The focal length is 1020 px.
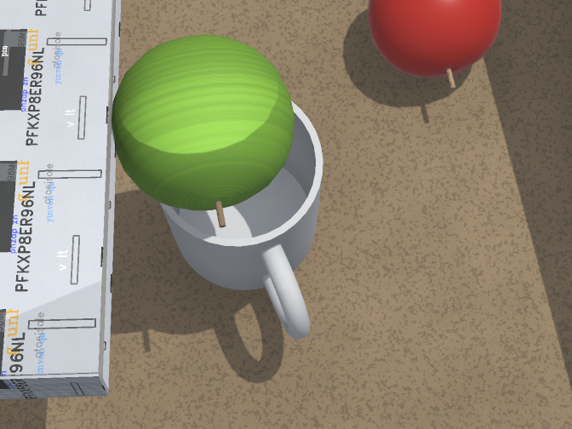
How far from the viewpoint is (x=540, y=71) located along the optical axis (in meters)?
0.534

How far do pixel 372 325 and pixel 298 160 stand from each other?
0.294ft

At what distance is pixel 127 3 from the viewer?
0.543 m

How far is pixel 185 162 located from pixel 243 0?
0.202 m

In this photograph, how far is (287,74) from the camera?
533mm

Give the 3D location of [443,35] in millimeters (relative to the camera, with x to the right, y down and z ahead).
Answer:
(75, -85, 478)

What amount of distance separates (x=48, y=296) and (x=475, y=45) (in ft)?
0.830

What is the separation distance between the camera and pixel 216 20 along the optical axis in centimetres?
54.1

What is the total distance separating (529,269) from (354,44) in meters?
0.149

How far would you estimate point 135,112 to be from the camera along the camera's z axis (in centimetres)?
36.9

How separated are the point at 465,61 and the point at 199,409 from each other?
0.212 metres

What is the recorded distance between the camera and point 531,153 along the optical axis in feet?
1.711

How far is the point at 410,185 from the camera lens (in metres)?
0.517

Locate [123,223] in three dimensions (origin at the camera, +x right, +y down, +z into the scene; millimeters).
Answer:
(-81, 4, 511)

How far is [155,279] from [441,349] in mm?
145

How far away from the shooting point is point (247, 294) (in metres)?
0.501

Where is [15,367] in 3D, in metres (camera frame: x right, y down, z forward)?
(-0.085, 0.048, 0.322)

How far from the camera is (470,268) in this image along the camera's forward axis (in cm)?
50.5
